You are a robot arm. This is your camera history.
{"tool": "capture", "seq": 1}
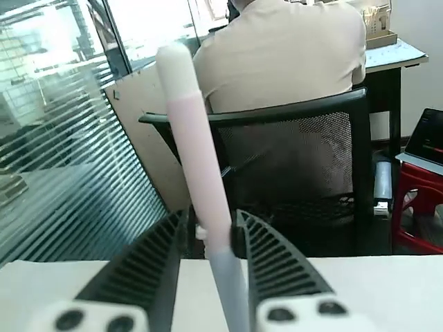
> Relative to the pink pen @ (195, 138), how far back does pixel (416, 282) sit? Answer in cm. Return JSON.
{"value_cm": 29.8}
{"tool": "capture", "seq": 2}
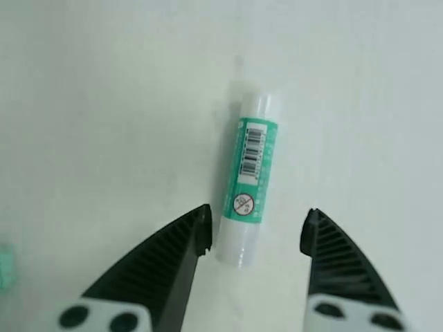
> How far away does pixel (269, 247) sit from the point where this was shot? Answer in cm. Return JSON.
{"value_cm": 20.6}
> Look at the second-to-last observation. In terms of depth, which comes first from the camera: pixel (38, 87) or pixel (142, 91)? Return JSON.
{"value": "pixel (38, 87)"}
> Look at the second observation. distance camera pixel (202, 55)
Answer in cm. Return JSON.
{"value_cm": 19.5}
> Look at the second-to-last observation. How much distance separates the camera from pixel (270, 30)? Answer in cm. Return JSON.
{"value_cm": 71.8}
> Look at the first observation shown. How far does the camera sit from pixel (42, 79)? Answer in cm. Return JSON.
{"value_cm": 89.6}
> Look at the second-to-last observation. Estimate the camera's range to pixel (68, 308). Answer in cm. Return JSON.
{"value_cm": 7.6}
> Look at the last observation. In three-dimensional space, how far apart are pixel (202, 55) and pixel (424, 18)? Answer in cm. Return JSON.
{"value_cm": 14.6}
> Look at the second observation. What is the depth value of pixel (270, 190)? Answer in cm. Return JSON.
{"value_cm": 20.5}
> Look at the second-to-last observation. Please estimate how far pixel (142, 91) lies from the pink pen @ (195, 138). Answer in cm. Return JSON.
{"value_cm": 102.0}
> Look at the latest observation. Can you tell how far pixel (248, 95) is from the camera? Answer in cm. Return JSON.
{"value_cm": 19.9}
